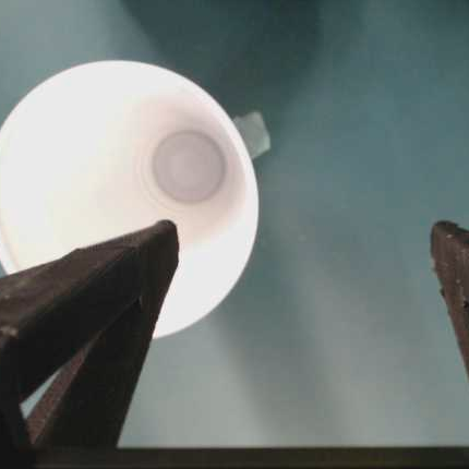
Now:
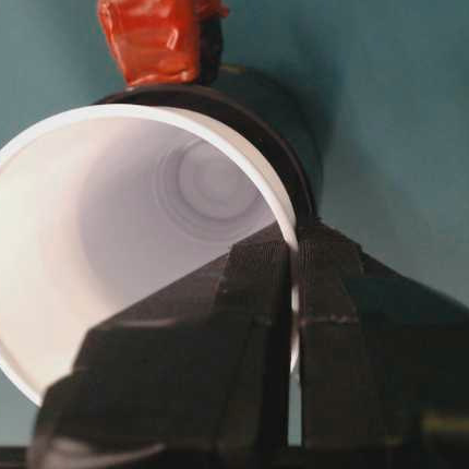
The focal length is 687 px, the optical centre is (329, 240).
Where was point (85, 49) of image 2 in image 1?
out of view
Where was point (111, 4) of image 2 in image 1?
out of view
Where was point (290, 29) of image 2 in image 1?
out of view
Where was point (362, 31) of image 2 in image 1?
out of view
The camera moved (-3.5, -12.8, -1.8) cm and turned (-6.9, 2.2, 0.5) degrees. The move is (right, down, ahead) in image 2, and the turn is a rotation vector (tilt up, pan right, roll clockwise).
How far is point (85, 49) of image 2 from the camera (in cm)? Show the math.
Match in image 1: out of view, so can't triangulate
Depth ~ 22.5 cm
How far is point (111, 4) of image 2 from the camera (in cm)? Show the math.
Match in image 1: out of view, so can't triangulate
Depth ~ 15.7 cm
